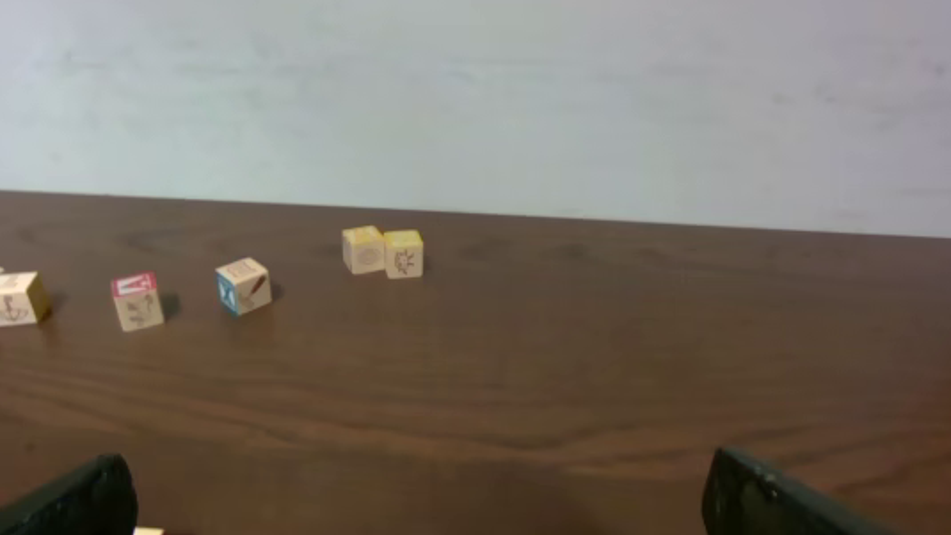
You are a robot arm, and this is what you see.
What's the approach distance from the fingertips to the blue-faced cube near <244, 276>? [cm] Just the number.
31.7

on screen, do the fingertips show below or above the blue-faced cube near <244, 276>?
Below.

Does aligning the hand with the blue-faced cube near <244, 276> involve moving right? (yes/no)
No.

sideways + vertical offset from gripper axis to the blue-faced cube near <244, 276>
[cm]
left by 12.2, then down by 9.7

